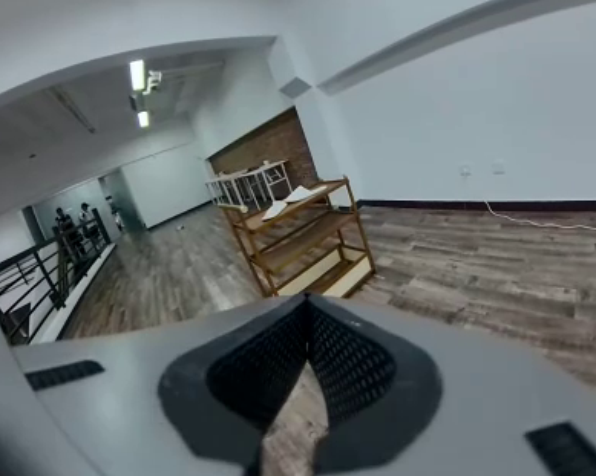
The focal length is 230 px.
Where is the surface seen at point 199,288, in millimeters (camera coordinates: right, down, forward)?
(-954, 517, 2240)

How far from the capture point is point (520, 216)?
1305mm

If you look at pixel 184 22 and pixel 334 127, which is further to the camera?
pixel 334 127

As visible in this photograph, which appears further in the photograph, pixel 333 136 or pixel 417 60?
pixel 333 136

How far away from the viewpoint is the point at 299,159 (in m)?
3.253

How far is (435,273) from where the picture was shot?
1.308 meters

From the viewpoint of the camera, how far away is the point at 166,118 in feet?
18.013

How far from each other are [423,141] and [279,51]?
5.768 ft

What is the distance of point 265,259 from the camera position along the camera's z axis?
4.104ft

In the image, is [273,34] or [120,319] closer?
[273,34]

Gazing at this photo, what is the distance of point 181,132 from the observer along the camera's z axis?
5807 mm

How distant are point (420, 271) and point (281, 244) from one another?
885 mm

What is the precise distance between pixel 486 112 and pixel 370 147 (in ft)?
3.782

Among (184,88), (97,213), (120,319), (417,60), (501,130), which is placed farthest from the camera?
(97,213)

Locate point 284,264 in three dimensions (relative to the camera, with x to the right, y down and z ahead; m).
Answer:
(-0.067, 0.128, 1.149)

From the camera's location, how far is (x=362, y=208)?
8.538 feet

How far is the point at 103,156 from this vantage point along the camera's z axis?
16.034 feet

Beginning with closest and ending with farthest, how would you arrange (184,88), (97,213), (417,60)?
(417,60) → (184,88) → (97,213)

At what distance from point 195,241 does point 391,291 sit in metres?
3.421

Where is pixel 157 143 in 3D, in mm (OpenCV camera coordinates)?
(-3962, -2463, 5522)

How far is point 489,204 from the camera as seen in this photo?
152.5cm

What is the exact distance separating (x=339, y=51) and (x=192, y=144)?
5687 mm

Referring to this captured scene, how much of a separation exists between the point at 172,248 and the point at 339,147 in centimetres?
331.9
